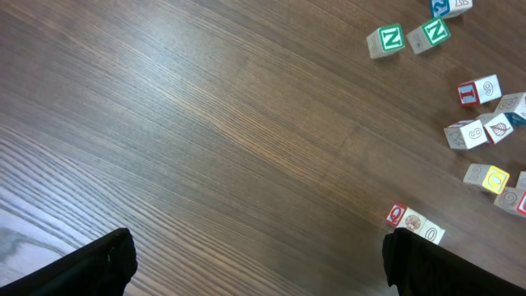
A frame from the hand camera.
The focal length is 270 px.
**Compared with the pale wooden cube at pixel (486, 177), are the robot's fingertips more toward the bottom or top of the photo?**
Bottom.

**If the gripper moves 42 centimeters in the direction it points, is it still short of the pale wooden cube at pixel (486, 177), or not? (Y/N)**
N.

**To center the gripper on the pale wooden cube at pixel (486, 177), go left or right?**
Right.

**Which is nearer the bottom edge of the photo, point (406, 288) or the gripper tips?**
Point (406, 288).

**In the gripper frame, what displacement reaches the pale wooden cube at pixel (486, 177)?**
Right: 28.7 centimeters, down: 10.9 centimeters, forward: 21.7 centimeters.

